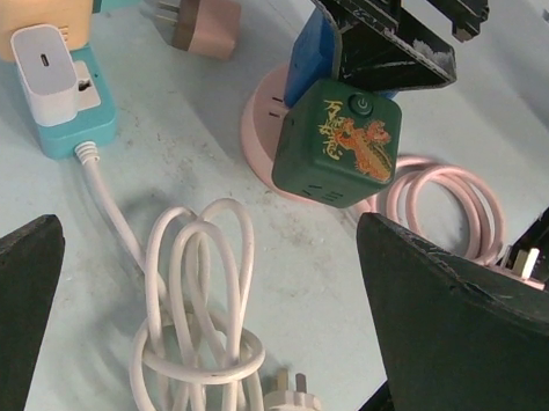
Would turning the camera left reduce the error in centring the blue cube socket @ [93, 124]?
yes
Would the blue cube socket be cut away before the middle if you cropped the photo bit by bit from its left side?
yes
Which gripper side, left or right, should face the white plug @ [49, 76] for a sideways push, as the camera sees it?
left
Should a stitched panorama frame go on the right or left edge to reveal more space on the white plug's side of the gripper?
left
